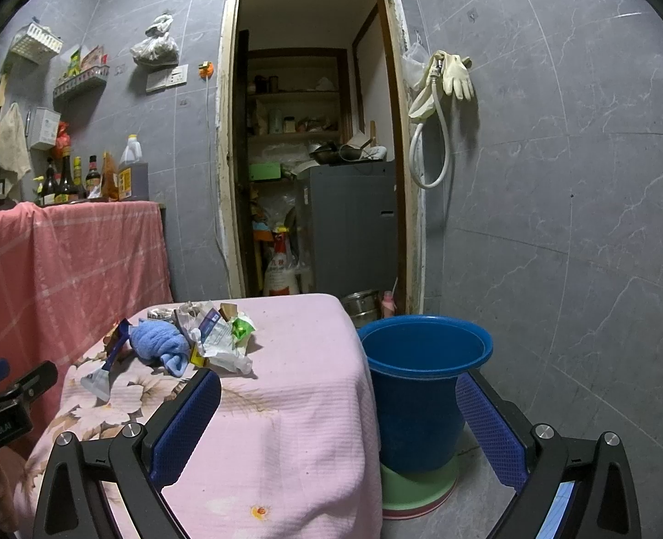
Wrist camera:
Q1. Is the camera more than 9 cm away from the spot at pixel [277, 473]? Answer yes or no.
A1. yes

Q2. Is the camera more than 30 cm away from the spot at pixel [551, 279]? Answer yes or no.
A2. yes

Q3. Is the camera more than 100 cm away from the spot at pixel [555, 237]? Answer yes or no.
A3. no

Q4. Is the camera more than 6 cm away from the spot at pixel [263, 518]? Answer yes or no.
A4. yes

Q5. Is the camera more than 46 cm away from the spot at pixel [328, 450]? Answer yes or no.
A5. no

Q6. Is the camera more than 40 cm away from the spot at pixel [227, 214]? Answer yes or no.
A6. yes

